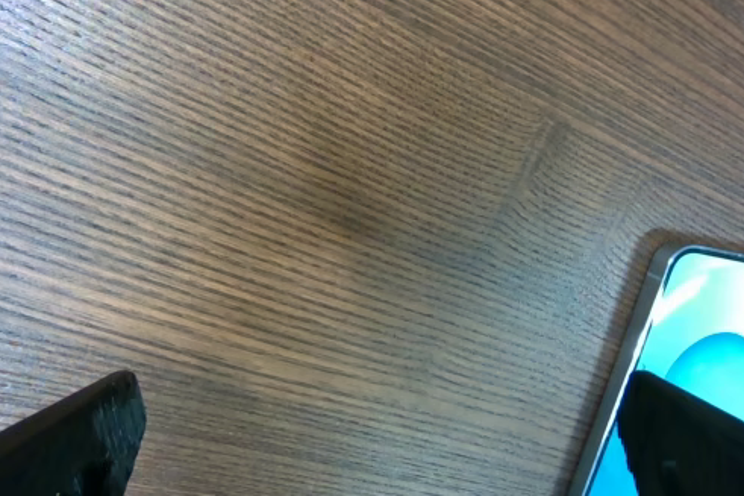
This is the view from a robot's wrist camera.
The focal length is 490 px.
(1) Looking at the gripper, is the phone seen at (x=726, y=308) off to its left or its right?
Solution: Hmm, right.
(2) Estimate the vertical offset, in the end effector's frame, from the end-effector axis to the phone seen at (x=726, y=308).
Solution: You'd move 2.3 cm down.
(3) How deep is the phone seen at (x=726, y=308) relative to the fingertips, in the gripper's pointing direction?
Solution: 6.1 cm along the approach axis.
